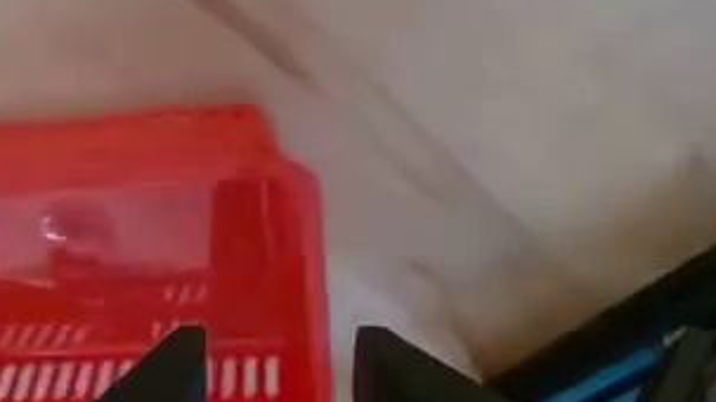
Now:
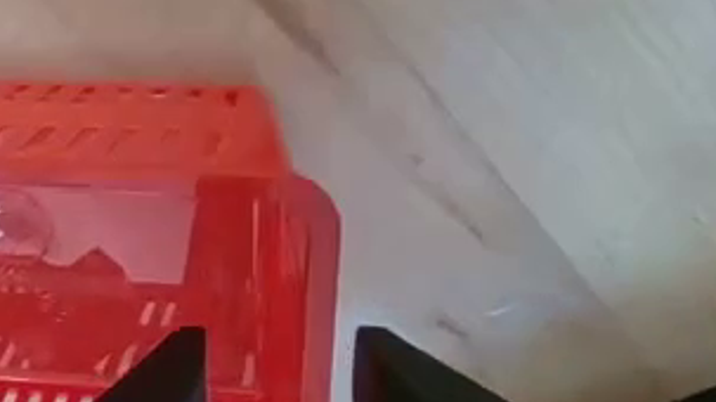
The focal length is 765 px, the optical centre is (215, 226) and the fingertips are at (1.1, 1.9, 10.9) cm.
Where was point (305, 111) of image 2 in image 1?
[294, 118]
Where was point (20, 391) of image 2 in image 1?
[93, 361]
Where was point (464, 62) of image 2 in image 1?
[407, 72]
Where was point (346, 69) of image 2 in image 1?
[323, 86]
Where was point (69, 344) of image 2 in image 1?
[126, 321]
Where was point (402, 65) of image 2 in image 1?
[365, 79]
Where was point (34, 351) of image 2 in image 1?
[99, 329]
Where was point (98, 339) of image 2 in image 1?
[148, 315]
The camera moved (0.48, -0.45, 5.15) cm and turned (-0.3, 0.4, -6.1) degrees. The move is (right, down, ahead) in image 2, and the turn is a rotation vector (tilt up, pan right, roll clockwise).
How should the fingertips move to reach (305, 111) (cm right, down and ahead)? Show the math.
Match in image 1: (294, 118)
Lens distortion: small
Without the rotation = (294, 118) rotated by (0.3, -0.4, 6.1) degrees = (300, 123)
Shift in y = 123 - 111 = 12 px
Pixels from centre = 123 - 226 = -103 px
Depth = (focal length × move down - pixels from centre × move ahead) / shift = (765 × (-0.45) - (-103) × 5.15) / 12 = (-344.25 - (-530.45)) / 12 = 186.2 / 12 = 15.5 cm
Right of the camera = (x - centre x) × depth / focal length = (305 - 215) × 15.5 / 765 = 1.8 cm
Down from the camera = (y - centre y) × depth / focal length = (111 - 226) × 15.5 / 765 = -2.3 cm
From the fingertips = (right, down, depth) - fingertips = (1.8, -2.3, 15.5) - (1.1, 1.9, 10.9) = (0.7, -4.2, 4.6) cm
Between the fingers? no
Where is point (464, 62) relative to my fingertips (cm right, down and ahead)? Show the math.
Match in image 1: (407, 72)
Lens distortion: small
Without the rotation = (407, 72) rotated by (0.3, -0.4, 6.1) degrees = (417, 89)
Shift in x = 417 - 464 = -47 px
Pixels from centre = 417 - 215 = 202 px
Depth = (focal length × move right - pixels from centre × move ahead) / shift = (765 × 0.48 - 202 × 5.15) / (-47) = (367.2 - 1040.3) / (-47) = -673.1 / (-47) = 14.3 cm
Right of the camera = (x - centre x) × depth / focal length = (464 - 215) × 14.3 / 765 = 4.7 cm
Down from the camera = (y - centre y) × depth / focal length = (62 - 226) × 14.3 / 765 = -3.1 cm
From the fingertips = (right, down, depth) - fingertips = (4.7, -3.1, 14.3) - (1.1, 1.9, 10.9) = (3.6, -5.0, 3.4) cm
Between the fingers? no
